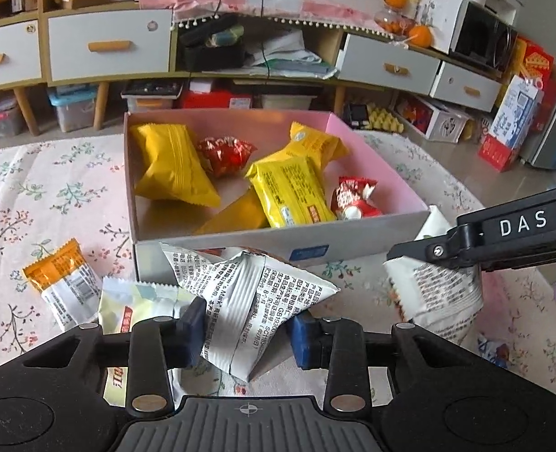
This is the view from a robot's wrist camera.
**Question:** Ranking pixel x=220, y=167 and pixel x=53, y=65 by distance from the camera, which comes out farther? Answer in a sentence.
**Answer:** Of pixel x=220, y=167 and pixel x=53, y=65, the camera is farther from pixel x=53, y=65.

**Question:** need distance pixel x=506, y=245 to pixel x=53, y=65
Tell me briefly.
**Answer:** Straight-line distance, pixel x=506, y=245 to pixel x=53, y=65: 1.085 m.

**Question:** Is pixel x=244, y=83 nearer the camera than pixel x=40, y=335, or is it the reverse? Answer in a sentence.
**Answer:** Checking pixel x=244, y=83 against pixel x=40, y=335, the one with less depth is pixel x=40, y=335.

**Question:** For this image, is the camera closer to pixel x=506, y=245 or not, when compared with pixel x=260, y=206?
**Answer:** Yes.

**Question:** Not the pixel distance, the real one: how far is pixel x=40, y=335 from pixel x=260, y=206? Answer in a sentence.
**Answer:** The actual distance between pixel x=40, y=335 and pixel x=260, y=206 is close to 0.204 m.

**Question:** camera to pixel x=402, y=111 distance pls
Answer in a sentence.
**Answer:** In this image, the depth of pixel x=402, y=111 is roughly 1.567 m.

**Question:** Give me the direct distance from pixel x=402, y=111 to pixel x=244, y=83. Answer in a sentence.
**Answer:** A string stretched from pixel x=402, y=111 to pixel x=244, y=83 would measure 0.921 m.

